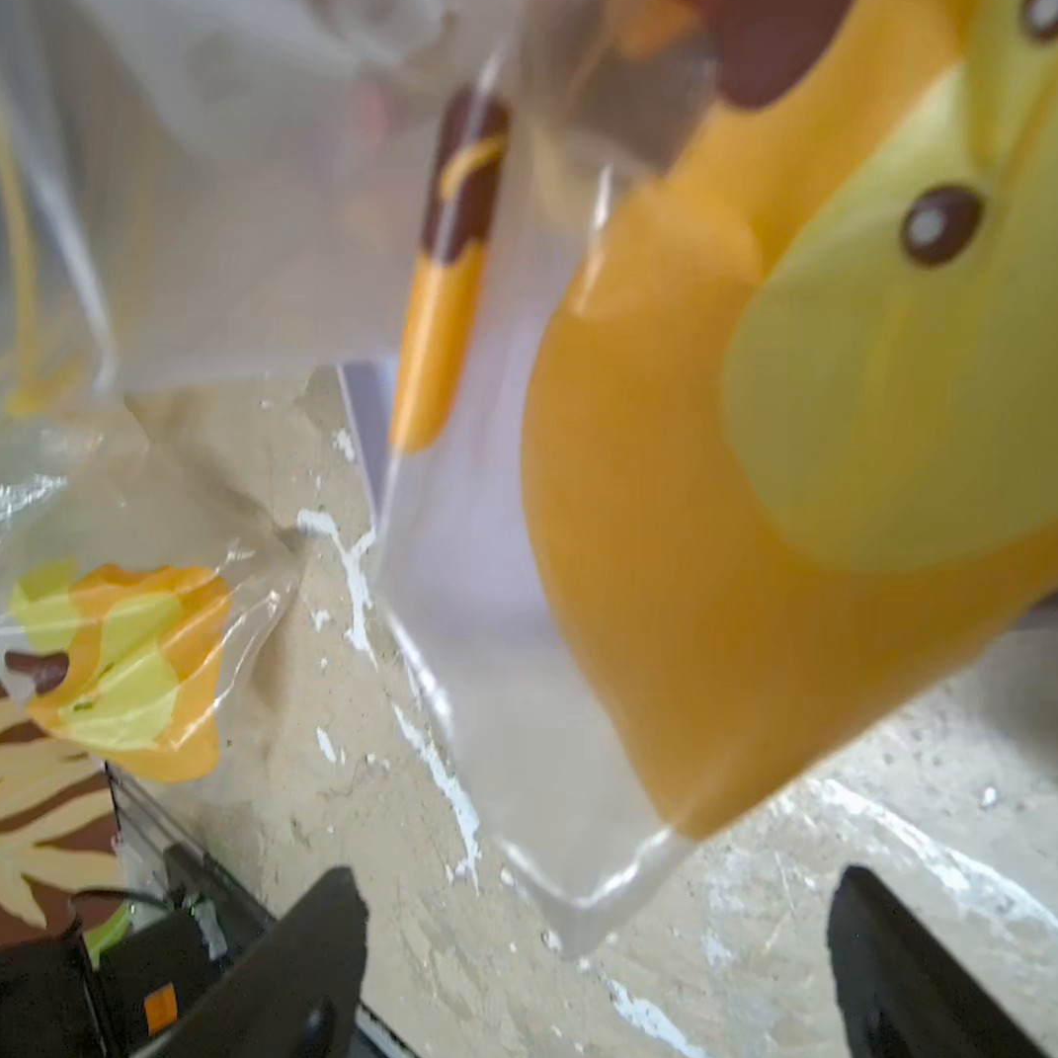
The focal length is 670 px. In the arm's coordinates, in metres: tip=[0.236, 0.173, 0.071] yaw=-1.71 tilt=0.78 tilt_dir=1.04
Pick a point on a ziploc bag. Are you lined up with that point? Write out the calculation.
Ziploc bag: at (126, 573)
Where the gripper would land if lowered vertically: (799, 740)
Error right in the image ~ -0.274 m
Error up in the image ~ -0.005 m (as if seen from straight overhead; perspective puts the point's pixel above the landing spot)
Image right, in the arm's axes = (cos(yaw), sin(yaw)) = (cos(-1.71), sin(-1.71)) = (-0.139, -0.990)
Image up, in the arm's axes = (-sin(yaw), cos(yaw)) = (0.990, -0.139)
Move = error right * image right + error up * image up = -0.274 * (-0.139, -0.990) + (-0.005) * (0.990, -0.139) = (0.033, 0.272) m
New position = tip + move = (0.236, 0.173) + (0.033, 0.272) = (0.269, 0.445) m
Distance to move = sqrt(0.033**2 + 0.272**2) = 0.274 m
Lined up (within 0.02 m)? 0.274 >= 0.02, so no
